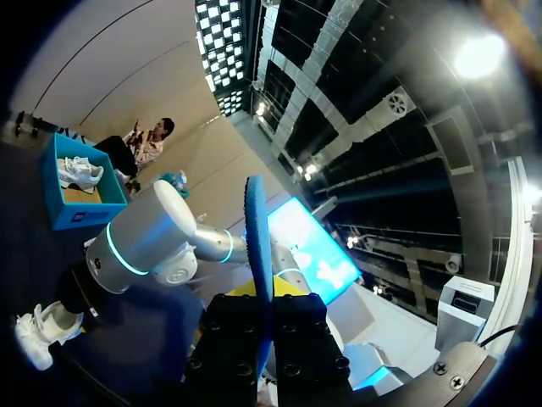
depth to the point at (306, 170): 6.94 meters.
the point at (327, 190) distance from lens: 6.62 meters.
deeper of the point at (401, 127) and the point at (346, 204): The point at (346, 204).
lens-to-point at (368, 84) distance: 2.73 meters.
the point at (174, 345) depth: 0.47 meters.
depth of the point at (354, 203): 5.72 meters.
